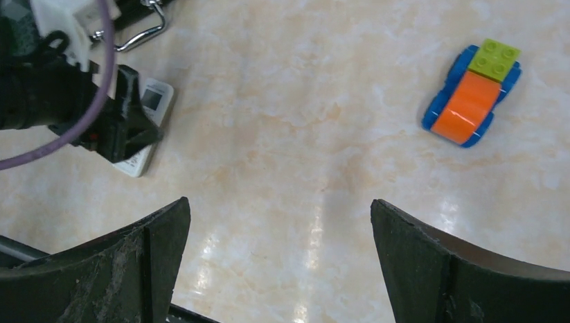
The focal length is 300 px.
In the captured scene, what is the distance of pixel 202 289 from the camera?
375mm

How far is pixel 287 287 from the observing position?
34.5cm

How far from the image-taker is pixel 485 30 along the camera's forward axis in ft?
1.019

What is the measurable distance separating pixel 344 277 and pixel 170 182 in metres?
0.252

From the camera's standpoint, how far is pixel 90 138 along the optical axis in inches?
12.08

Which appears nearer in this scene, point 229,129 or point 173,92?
point 229,129

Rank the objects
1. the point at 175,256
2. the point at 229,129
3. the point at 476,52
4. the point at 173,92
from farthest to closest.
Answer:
the point at 173,92
the point at 229,129
the point at 476,52
the point at 175,256

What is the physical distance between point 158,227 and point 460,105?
0.861 ft

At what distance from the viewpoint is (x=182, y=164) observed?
0.399 meters

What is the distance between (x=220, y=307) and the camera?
366mm

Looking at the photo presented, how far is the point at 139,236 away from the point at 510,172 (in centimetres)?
33.4

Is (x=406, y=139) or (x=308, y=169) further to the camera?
(x=308, y=169)

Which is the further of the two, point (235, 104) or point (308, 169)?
point (235, 104)

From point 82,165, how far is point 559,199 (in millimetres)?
591

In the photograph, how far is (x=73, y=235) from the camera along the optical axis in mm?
441

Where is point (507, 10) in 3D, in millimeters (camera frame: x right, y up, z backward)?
(232, 157, -307)

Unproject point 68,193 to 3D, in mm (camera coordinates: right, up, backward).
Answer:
(-327, -48, -451)

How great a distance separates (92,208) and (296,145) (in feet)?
1.039

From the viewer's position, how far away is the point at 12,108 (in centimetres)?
24.4

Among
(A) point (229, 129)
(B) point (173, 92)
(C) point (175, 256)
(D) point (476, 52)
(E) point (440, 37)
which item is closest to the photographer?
(C) point (175, 256)

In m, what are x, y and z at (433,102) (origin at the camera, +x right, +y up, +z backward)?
(0.147, 0.059, -0.294)

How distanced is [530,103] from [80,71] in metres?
0.434

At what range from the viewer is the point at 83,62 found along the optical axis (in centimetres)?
27.1
